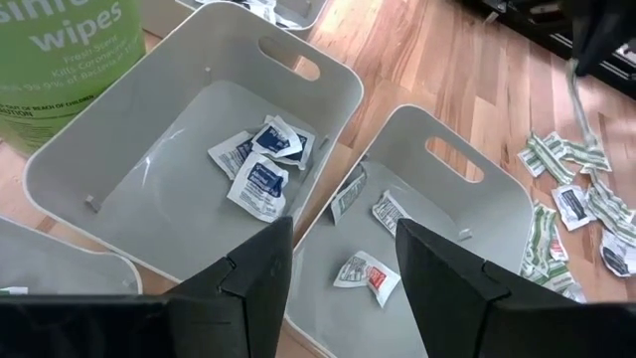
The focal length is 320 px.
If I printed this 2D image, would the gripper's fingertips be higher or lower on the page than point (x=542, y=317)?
Higher.
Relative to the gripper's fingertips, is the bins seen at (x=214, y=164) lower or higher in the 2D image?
Higher.
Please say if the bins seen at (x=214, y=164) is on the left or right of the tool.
Left!
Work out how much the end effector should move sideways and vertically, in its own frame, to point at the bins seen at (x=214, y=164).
3.9 inches to the left, then 0.9 inches down.
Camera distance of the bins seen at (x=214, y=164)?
Around 10.7 inches.
